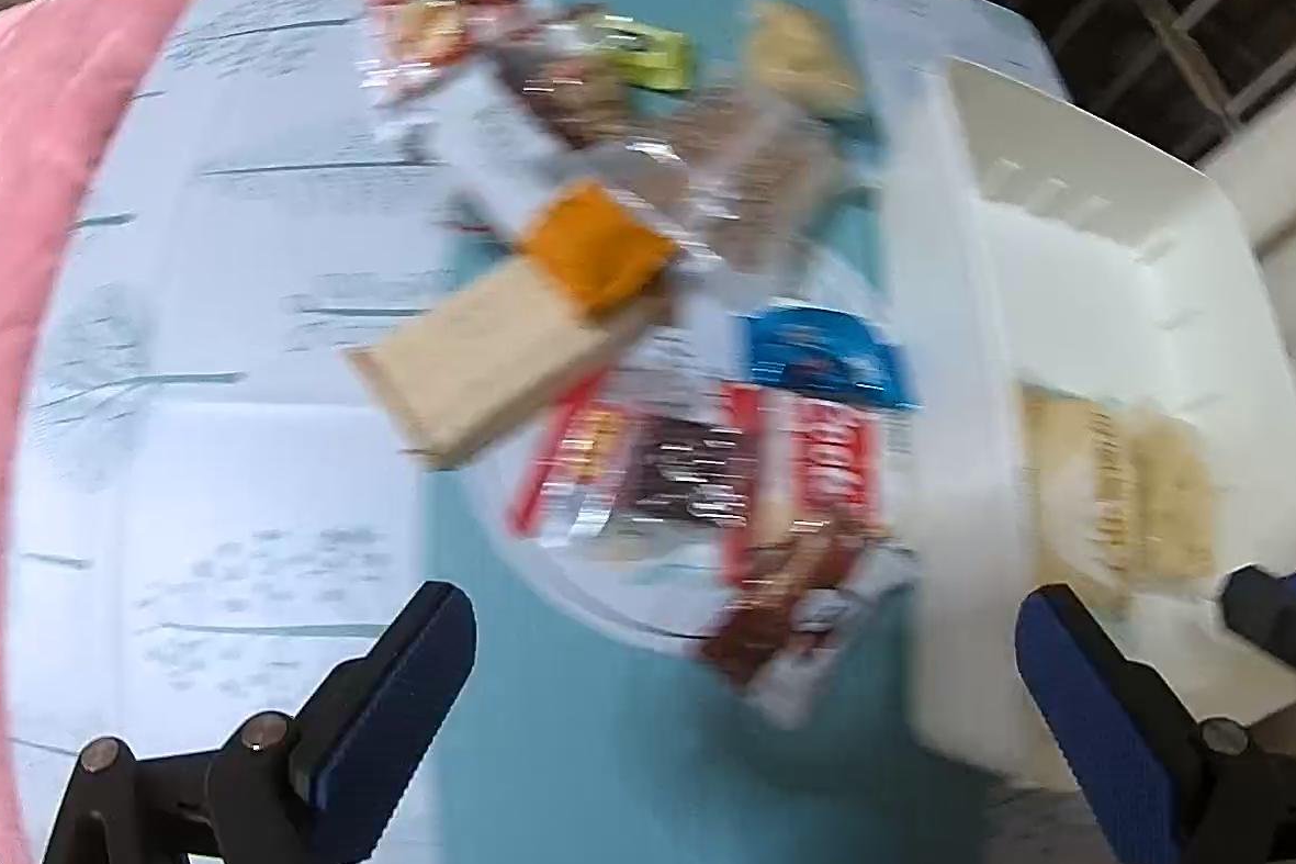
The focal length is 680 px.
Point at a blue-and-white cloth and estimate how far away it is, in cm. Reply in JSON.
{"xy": [249, 428], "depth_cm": 22.2}
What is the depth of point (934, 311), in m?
0.269
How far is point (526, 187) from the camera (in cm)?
24.5
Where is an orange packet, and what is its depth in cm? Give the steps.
Pixel: (595, 242)
Opposite edges: (557, 290), (633, 214)
Apparent span = √((633 − 557)² + (290 − 214)²) = 107 px
Real span ≈ 4.3 cm
Depth = focal length × real span ÷ apparent span = 680 × 4.3 ÷ 107 = 27.3 cm
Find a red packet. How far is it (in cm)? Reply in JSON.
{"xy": [809, 504], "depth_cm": 26.5}
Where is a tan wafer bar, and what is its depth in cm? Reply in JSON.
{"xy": [491, 362], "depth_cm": 24.6}
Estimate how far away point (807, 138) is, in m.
0.297
